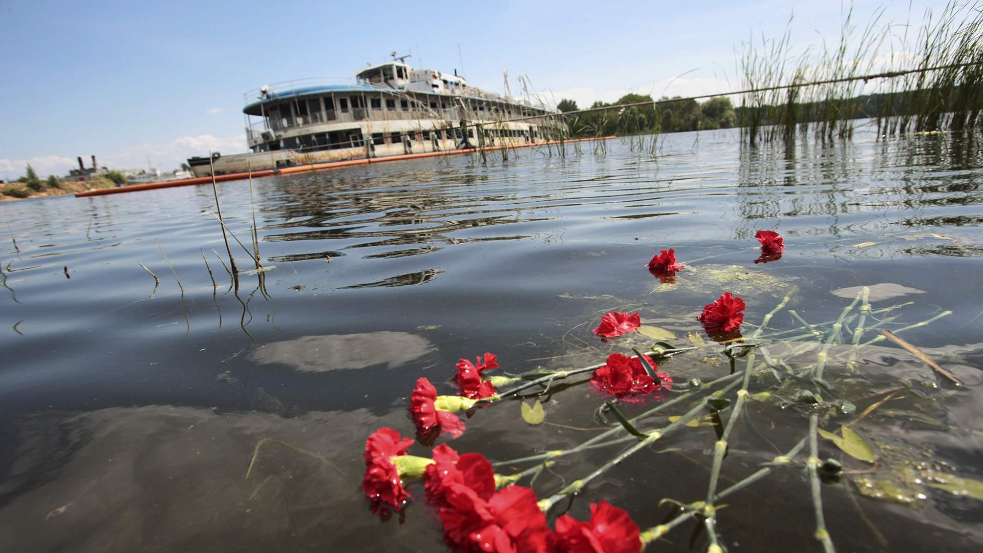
depth of the red carnation at <494, 522>
A. 69.8 centimeters
B. 33.3 centimeters
B

Say how far the red carnation at <494, 522> is from pixel <852, 461>.
A. 48.4 centimeters
B. 97.0 centimeters
C. 12.1 centimeters
D. 24.2 centimeters
D

How far back from the lens is pixel <381, 457>?
A. 24.0 centimeters
B. 82.4 centimeters
C. 54.7 centimeters
D. 36.3 centimeters
D

Distance, pixel <931, 447> to pixel <381, 457>?
A. 36.5 centimeters
B. 58.7 centimeters
C. 22.7 centimeters
D. 14.1 centimeters
A

